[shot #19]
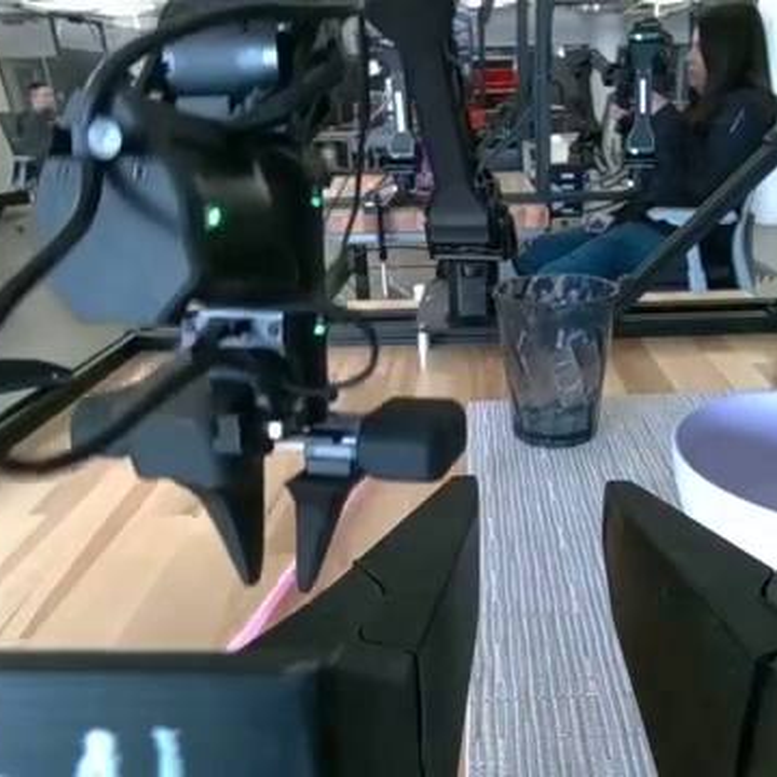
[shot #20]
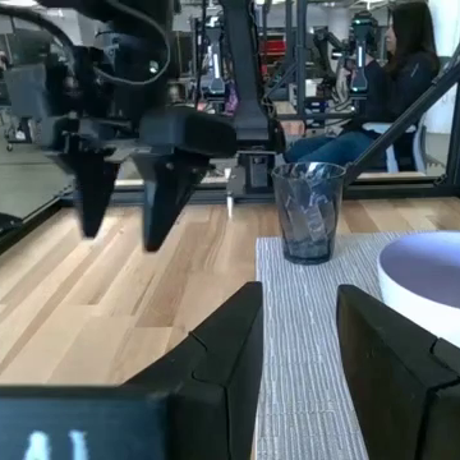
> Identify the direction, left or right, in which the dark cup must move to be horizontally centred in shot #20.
left
